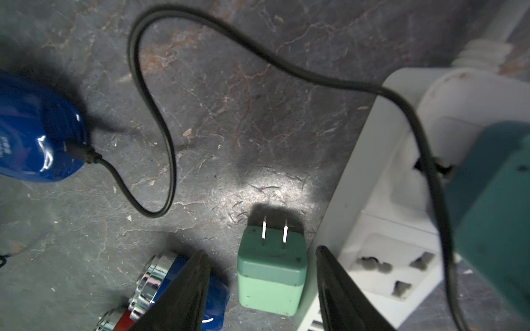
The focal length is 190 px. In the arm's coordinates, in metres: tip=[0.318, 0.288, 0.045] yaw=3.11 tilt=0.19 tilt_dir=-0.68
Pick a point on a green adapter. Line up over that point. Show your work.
Green adapter: at (271, 254)
Going straight down, the gripper lands at: (269, 219)
Gap right in the picture ≈ 0.003 m
Gap up in the picture ≈ -0.007 m
Picture right, in the arm's axes = (cos(yaw), sin(yaw)) = (cos(3.11), sin(3.11)) = (-1.000, 0.032)
Picture up, in the arm's axes = (-sin(yaw), cos(yaw)) = (-0.032, -1.000)
Move = gap right × picture right + gap up × picture up = 0.003 × (-1.000, 0.032) + (-0.007) × (-0.032, -1.000) = (-0.003, 0.007) m
New position = tip + move = (0.318, 0.288) + (-0.003, 0.007) = (0.315, 0.295) m
Length of the move = √((-0.003)² + 0.007²) = 0.008 m
Lined up to begin with (within 0.02 m)? 0.008 < 0.02, so yes
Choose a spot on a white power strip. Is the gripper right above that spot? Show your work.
White power strip: at (378, 231)
Going straight down, the gripper lands at: (269, 219)
Gap right in the picture ≈ 0.051 m
Gap up in the picture ≈ 0.025 m (measured parallel to the ground, though from here the point appears below the landing spot)
Picture right, in the arm's axes = (cos(yaw), sin(yaw)) = (cos(3.11), sin(3.11)) = (-1.000, 0.032)
Picture up, in the arm's axes = (-sin(yaw), cos(yaw)) = (-0.032, -1.000)
Move = gap right × picture right + gap up × picture up = 0.051 × (-1.000, 0.032) + 0.025 × (-0.032, -1.000) = (-0.052, -0.023) m
New position = tip + move = (0.318, 0.288) + (-0.052, -0.023) = (0.266, 0.265) m
Length of the move = √((-0.052)² + (-0.023)²) = 0.057 m
Lined up (within 0.02 m)? 0.057 ≥ 0.02, so no
